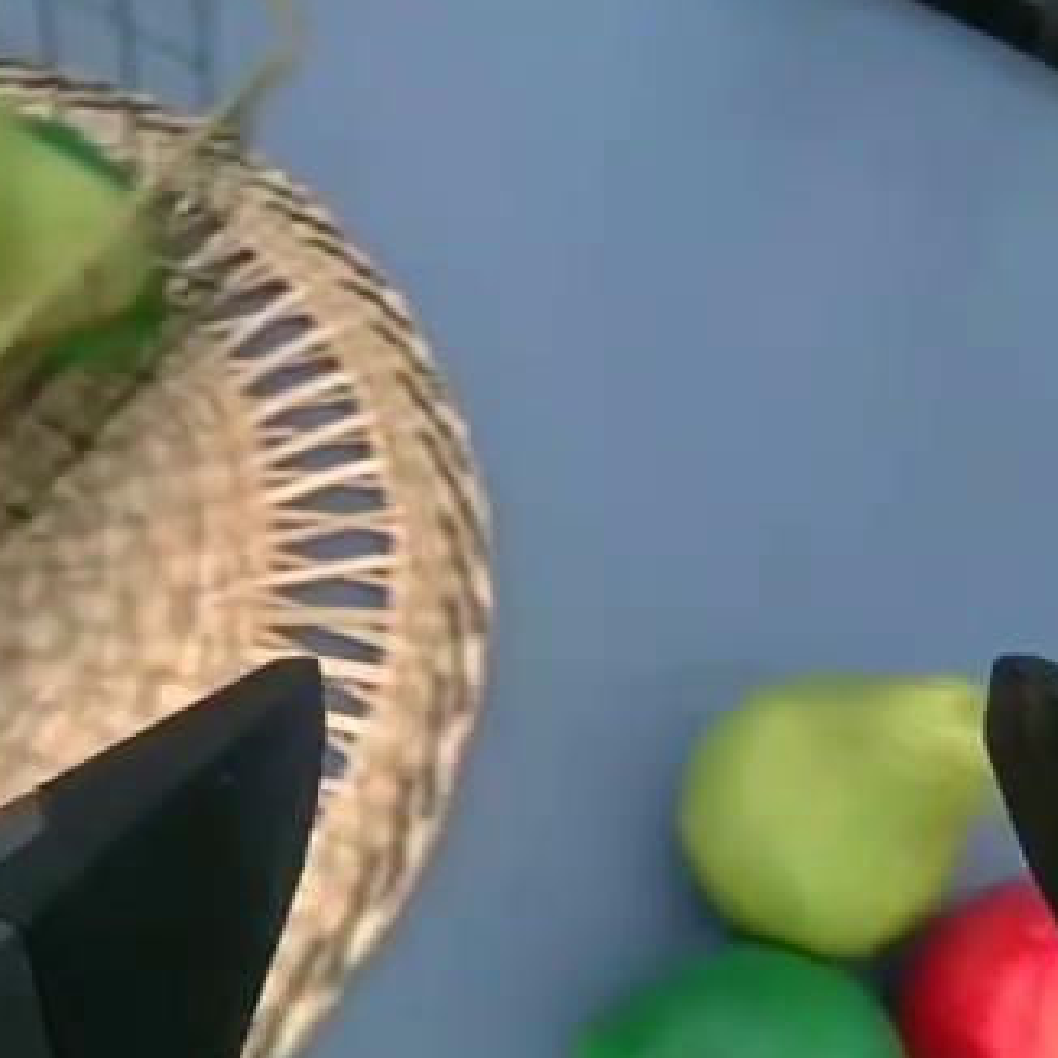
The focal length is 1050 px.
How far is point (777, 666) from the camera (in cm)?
33.8
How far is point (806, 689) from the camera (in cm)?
27.5
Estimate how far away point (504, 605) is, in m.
0.33
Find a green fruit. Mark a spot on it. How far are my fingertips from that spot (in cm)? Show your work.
Where the fingertips would meet: pixel (657, 709), depth ≈ 11.0 cm
Green fruit: pixel (757, 1023), depth ≈ 24.5 cm
Forward = object depth - fingertip depth = 24.5 - 11.0 = 13.5 cm
Right of the fingertips ≈ 3.6 cm
Down from the fingertips ≈ 9.8 cm
Straight-line distance = √(forward² + right² + down²) = √(13.5² + 3.6² + 9.8²) = 17.1 cm
